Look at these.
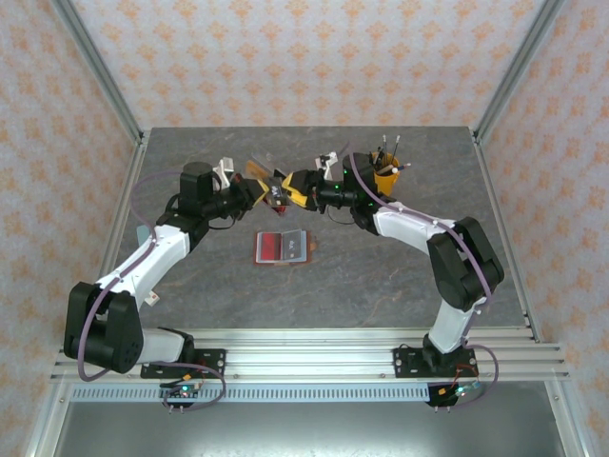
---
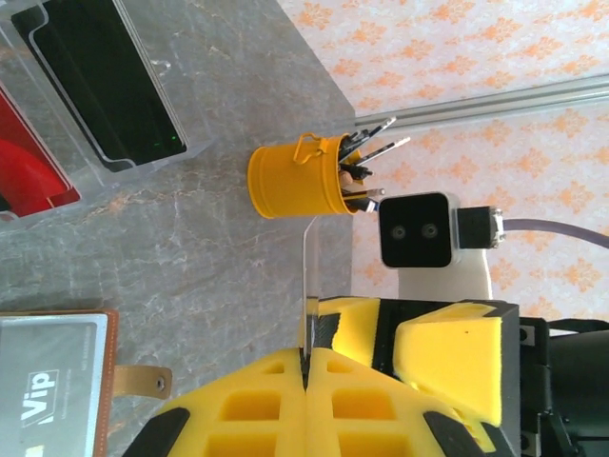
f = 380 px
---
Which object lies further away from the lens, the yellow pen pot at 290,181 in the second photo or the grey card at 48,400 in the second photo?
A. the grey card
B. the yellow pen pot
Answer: B
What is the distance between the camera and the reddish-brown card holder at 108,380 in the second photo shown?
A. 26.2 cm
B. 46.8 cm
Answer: A
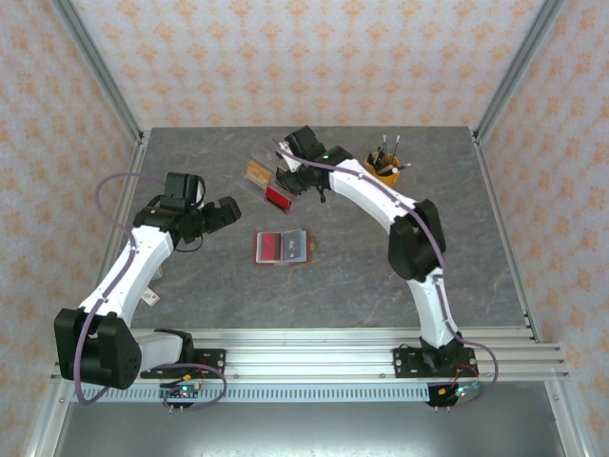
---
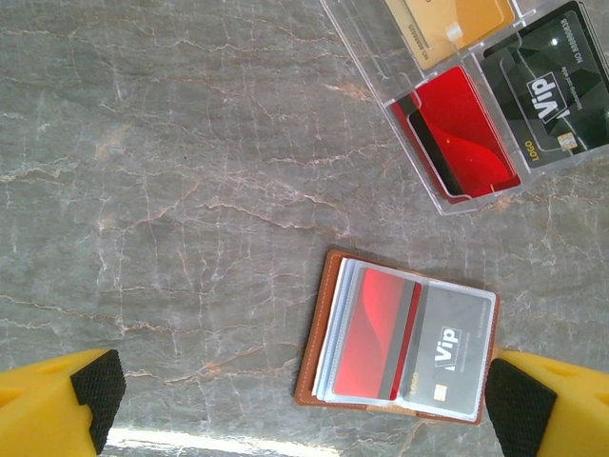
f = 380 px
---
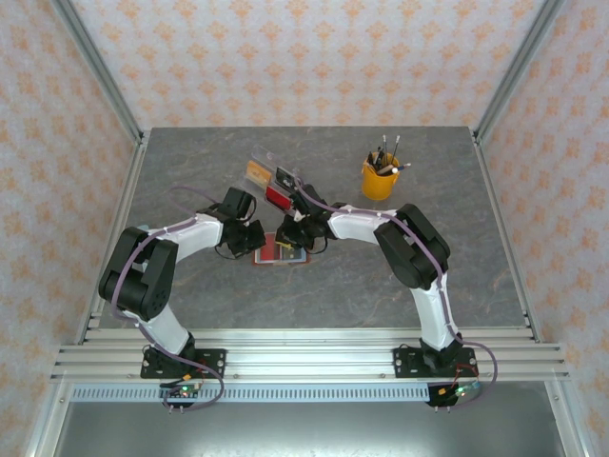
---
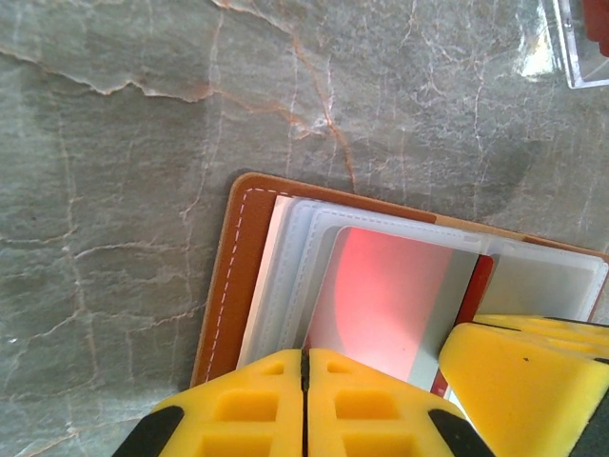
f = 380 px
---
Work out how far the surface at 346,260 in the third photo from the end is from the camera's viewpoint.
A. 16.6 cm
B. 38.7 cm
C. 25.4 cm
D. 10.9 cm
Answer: C
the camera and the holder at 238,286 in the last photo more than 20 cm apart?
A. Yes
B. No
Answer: B
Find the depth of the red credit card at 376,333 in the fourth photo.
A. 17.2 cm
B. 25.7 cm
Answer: B
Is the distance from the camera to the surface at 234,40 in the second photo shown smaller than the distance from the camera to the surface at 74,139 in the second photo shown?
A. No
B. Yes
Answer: A
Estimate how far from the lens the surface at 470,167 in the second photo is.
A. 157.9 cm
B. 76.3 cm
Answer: B
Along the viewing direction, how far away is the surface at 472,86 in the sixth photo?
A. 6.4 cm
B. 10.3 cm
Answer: B
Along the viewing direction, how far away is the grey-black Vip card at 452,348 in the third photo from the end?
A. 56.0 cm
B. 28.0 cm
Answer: B
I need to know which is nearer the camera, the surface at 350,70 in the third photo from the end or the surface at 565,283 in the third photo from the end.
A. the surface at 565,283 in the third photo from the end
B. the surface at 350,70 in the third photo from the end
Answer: B
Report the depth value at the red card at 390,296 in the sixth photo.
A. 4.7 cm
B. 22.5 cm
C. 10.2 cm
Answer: C
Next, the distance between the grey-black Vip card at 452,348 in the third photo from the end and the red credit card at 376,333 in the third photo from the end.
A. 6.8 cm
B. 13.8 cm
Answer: A
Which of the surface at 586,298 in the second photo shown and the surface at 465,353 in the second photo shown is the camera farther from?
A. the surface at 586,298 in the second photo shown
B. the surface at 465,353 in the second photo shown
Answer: A
